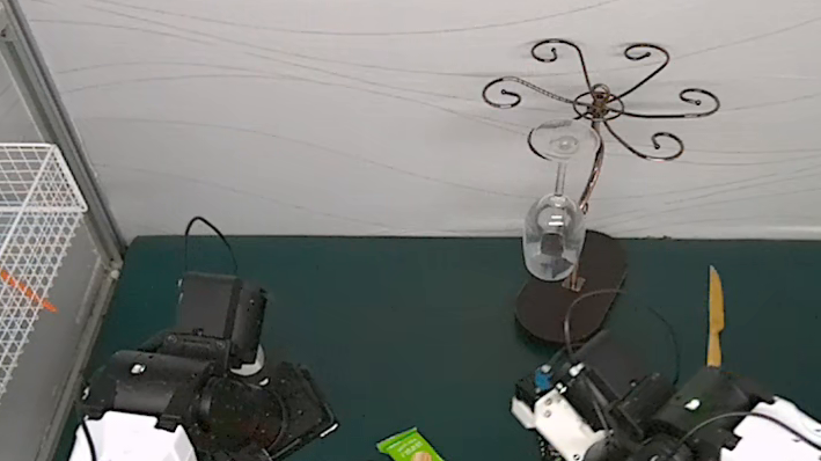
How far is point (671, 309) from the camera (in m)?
1.159
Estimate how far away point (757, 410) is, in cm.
57.4
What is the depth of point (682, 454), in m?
0.580
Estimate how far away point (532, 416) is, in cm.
76.3
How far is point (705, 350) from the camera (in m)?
1.110
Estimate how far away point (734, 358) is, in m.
1.107
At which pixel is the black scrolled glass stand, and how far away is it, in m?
(570, 312), 1.162 m
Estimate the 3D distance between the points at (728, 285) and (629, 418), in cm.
62.5
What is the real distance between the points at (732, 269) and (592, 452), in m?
0.588
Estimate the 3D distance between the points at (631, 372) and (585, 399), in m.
0.043
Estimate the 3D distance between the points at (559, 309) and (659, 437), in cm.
55.9
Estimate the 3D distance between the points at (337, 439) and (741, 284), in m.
0.692
